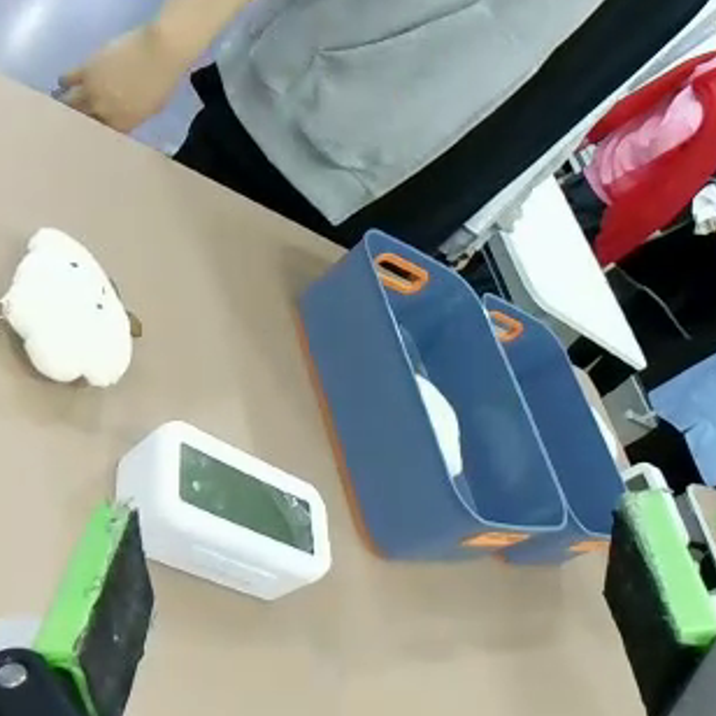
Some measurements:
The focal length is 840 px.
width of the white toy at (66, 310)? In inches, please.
3.5 in

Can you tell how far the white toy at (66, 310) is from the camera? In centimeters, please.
46.3 cm

